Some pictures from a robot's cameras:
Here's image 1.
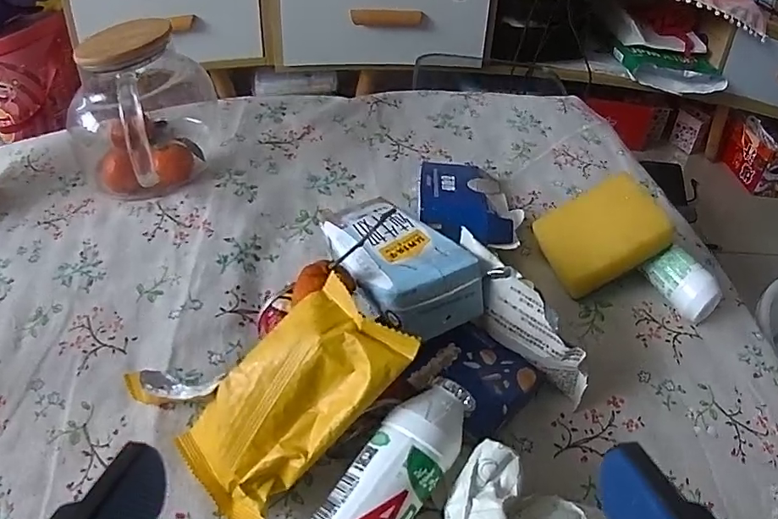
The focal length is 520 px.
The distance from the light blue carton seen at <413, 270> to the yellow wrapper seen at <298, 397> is 89mm.
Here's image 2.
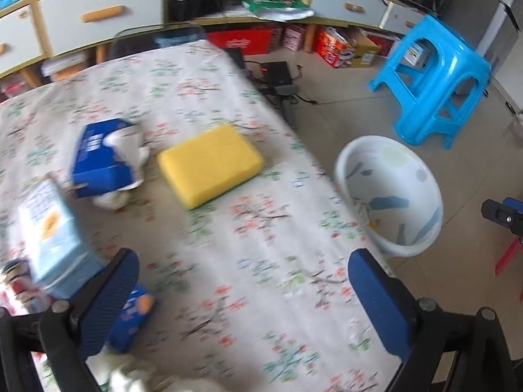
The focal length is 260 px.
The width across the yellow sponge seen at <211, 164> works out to 64mm.
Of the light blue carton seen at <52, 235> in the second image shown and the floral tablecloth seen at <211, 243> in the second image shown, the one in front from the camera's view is the light blue carton.
